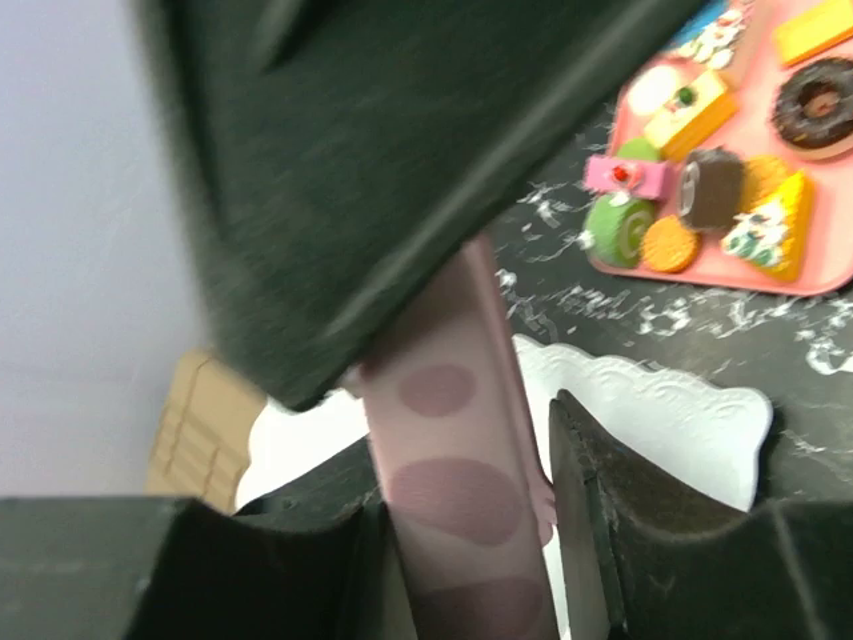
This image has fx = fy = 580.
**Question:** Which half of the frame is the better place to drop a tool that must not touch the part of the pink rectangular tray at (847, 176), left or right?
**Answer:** Left

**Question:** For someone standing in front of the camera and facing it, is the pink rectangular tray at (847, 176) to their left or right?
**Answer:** Left

